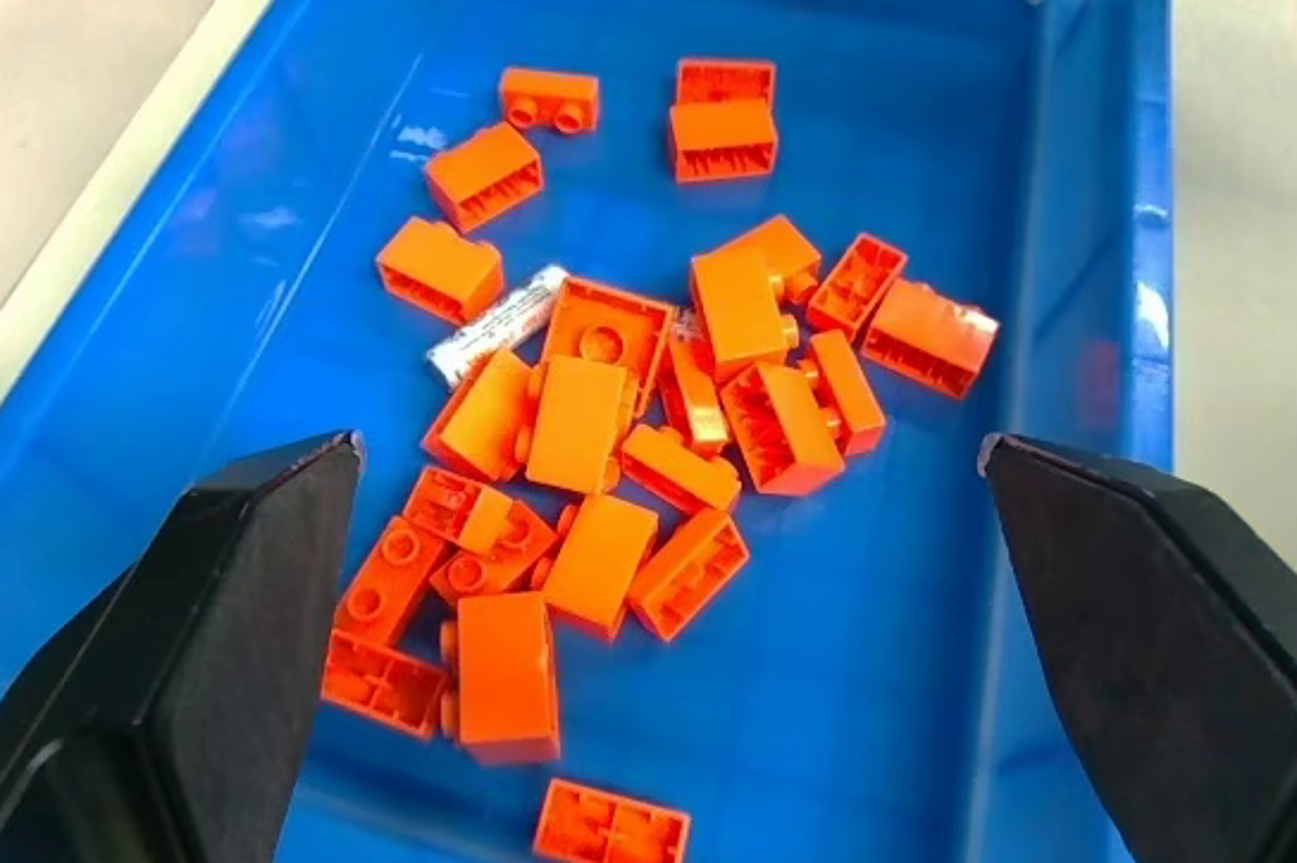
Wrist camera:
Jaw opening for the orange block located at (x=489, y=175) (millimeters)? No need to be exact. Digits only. 23
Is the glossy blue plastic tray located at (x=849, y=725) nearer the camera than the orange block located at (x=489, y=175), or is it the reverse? glossy blue plastic tray
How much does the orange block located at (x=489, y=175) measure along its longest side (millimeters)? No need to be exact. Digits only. 33
